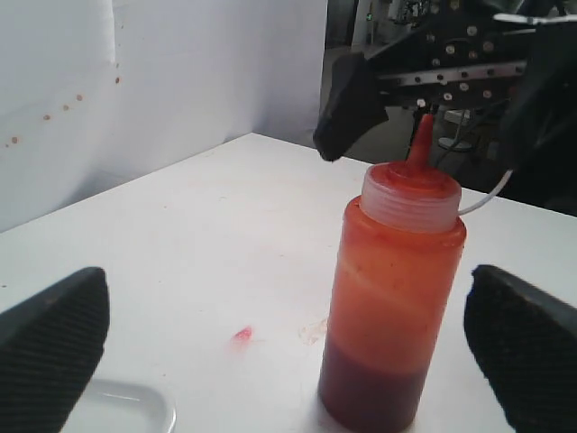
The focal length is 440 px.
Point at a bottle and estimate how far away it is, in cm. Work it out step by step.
Location: (392, 308)
Endpoints: (337, 264), (451, 283)
Apparent size = √((451 − 337)² + (283 − 264)²) = 116 px
True size ≈ 6.8 cm
Depth = focal length × true size ÷ apparent size = 440 × 6.8 ÷ 116 = 25.8 cm
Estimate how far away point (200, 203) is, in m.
0.591
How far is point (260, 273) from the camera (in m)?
0.460
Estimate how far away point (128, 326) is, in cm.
38.0
